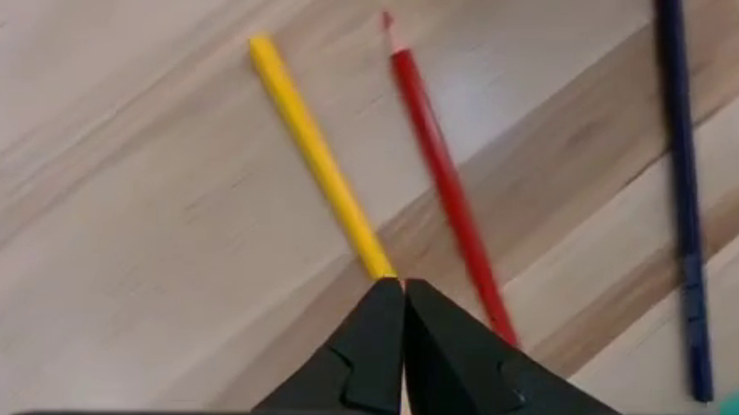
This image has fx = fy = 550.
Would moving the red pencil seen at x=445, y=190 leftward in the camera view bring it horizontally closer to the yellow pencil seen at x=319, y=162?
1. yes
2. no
1. yes

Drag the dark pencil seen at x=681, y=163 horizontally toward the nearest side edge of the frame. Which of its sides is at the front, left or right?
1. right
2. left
1. right

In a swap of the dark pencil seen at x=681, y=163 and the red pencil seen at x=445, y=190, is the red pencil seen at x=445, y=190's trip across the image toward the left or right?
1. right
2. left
1. right

